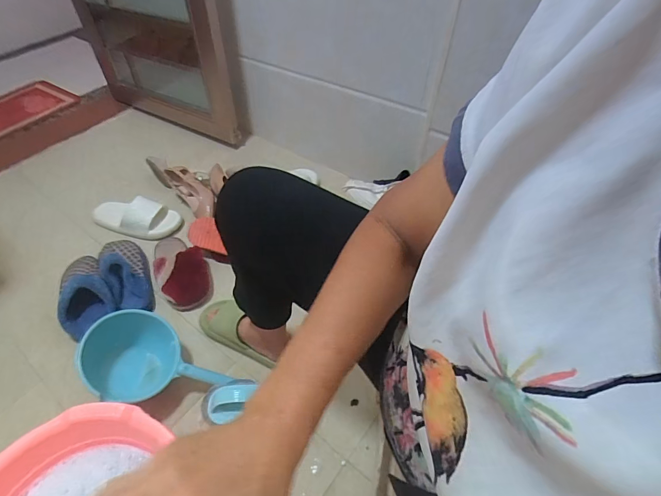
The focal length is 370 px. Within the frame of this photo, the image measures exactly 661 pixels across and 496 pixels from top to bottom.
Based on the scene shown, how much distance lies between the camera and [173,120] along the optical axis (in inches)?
56.54

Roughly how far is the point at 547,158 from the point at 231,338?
0.716 m

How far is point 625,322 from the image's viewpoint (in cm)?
19.3

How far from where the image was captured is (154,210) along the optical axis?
104.6 centimetres

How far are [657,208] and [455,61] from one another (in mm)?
720

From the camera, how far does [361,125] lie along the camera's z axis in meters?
1.144

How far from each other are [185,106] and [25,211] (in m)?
0.658

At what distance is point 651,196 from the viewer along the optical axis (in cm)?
18.5

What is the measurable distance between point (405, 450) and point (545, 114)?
0.273m

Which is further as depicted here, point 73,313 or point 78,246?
point 78,246

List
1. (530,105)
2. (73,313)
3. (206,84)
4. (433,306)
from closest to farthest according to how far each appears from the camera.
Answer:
1. (530,105)
2. (433,306)
3. (73,313)
4. (206,84)

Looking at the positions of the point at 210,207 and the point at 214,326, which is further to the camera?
the point at 210,207

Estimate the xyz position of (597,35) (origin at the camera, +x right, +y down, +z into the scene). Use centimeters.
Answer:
(11.4, -9.2, 17.7)

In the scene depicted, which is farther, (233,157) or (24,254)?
(233,157)

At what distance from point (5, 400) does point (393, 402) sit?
871 millimetres

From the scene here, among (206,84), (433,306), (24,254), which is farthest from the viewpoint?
(206,84)

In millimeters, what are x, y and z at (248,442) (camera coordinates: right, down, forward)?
(-53, 123, 232)

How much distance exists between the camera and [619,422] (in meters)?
0.176

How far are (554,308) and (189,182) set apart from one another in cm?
106.9

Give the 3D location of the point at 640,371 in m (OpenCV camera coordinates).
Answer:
(0.137, 0.055, 0.185)

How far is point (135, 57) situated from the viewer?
1396mm

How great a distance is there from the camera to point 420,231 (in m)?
0.316

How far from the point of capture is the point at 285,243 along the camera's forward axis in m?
0.521
